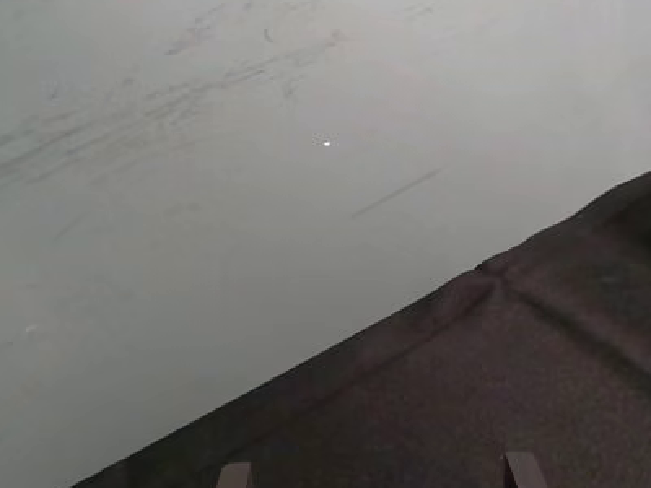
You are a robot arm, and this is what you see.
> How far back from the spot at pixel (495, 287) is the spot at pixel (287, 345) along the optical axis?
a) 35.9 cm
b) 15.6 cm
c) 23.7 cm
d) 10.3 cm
a
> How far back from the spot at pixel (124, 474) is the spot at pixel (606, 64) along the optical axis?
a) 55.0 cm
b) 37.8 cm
b
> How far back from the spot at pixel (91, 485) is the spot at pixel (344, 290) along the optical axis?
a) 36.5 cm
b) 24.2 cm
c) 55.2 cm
a
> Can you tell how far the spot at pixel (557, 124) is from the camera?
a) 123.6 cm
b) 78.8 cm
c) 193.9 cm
b
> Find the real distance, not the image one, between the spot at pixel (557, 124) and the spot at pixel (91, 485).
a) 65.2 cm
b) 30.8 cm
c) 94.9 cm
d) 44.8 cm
a
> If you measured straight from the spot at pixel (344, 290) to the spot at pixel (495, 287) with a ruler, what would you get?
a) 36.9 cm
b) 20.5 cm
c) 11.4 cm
a
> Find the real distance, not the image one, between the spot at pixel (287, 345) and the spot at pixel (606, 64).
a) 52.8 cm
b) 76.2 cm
a
